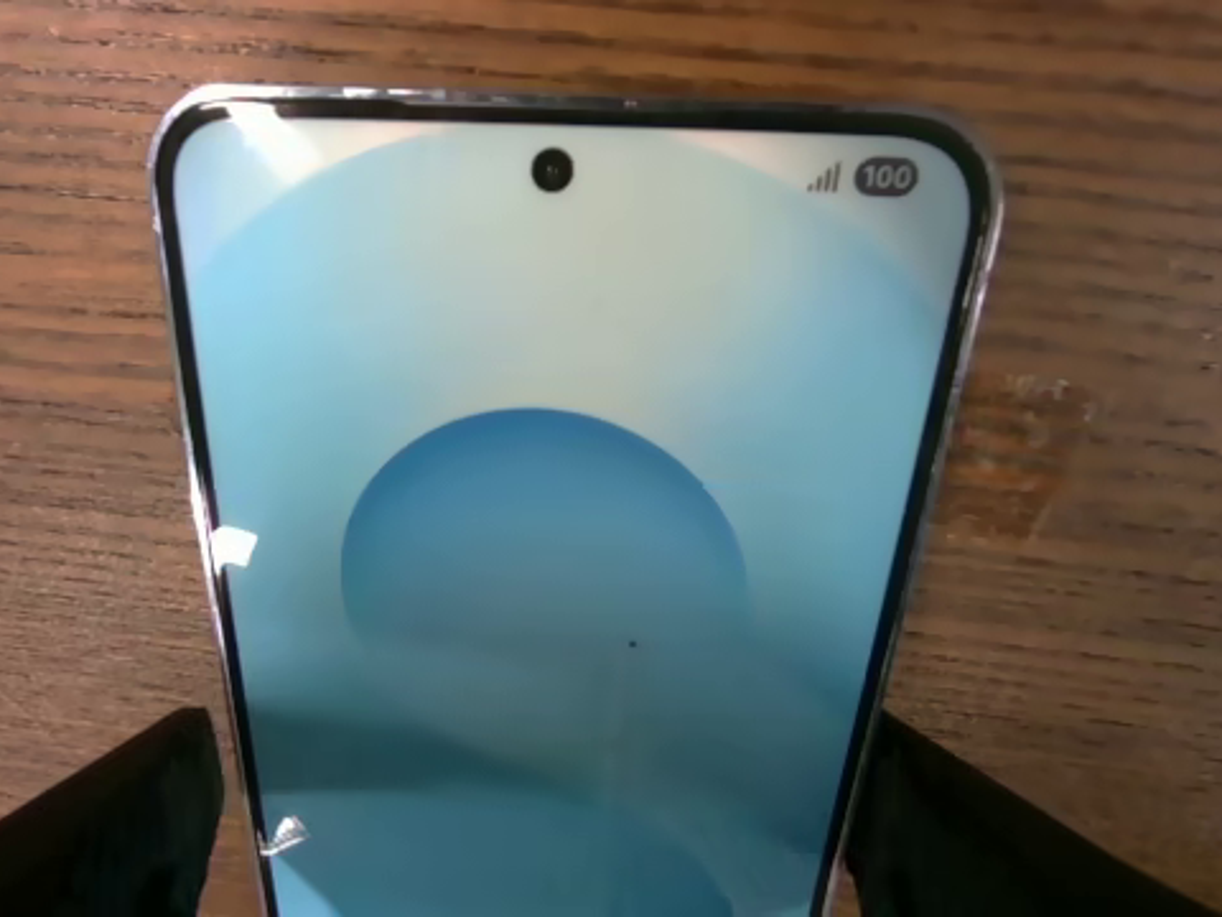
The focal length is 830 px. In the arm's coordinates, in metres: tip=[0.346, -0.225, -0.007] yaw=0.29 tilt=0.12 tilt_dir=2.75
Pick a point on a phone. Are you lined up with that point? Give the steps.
Phone: pixel (574, 322)
Spot straight below the gripper: (530, 753)
Offset right in the image ≈ 0.004 m
Offset up in the image ≈ 0.052 m
Image right, in the arm's axes = (cos(yaw), sin(yaw)) = (cos(0.29), sin(0.29)) = (0.958, 0.286)
Image up, in the arm's axes = (-sin(yaw), cos(yaw)) = (-0.286, 0.958)
Move = offset right · image right + offset up · image up = 0.004 · (0.958, 0.286) + 0.052 · (-0.286, 0.958) = (-0.011, 0.051) m
Goal = tip + move = (0.346, -0.225) + (-0.011, 0.051) = (0.335, -0.174) m
Length of the move = √((-0.011)² + 0.051²) = 0.052 m
Lined up (within 0.02 m)? 0.052 ≥ 0.02, so no
